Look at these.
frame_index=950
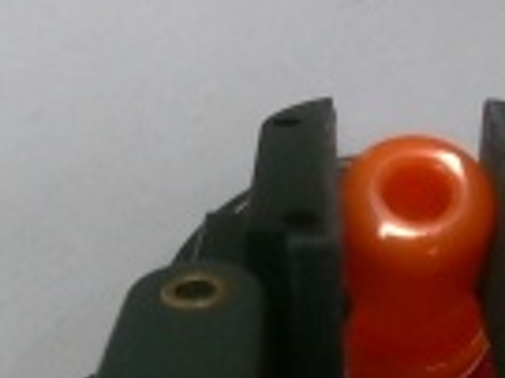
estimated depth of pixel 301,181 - 8.4 cm
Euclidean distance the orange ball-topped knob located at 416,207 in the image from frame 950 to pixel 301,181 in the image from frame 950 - 2.1 cm
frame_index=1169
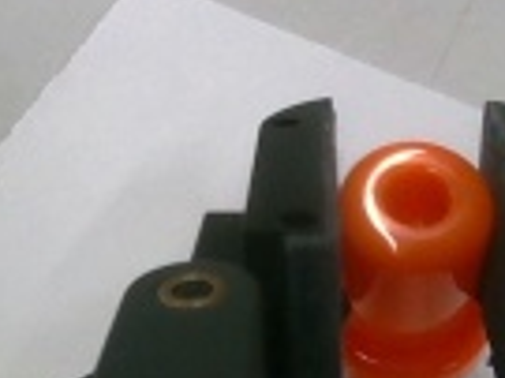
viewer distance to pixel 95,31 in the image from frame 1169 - 15.9 cm
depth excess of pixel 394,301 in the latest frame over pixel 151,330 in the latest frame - 2.9 cm
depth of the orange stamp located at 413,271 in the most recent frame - 9.5 cm
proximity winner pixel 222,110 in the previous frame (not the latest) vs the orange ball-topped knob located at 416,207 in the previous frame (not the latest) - the orange ball-topped knob located at 416,207 in the previous frame (not the latest)
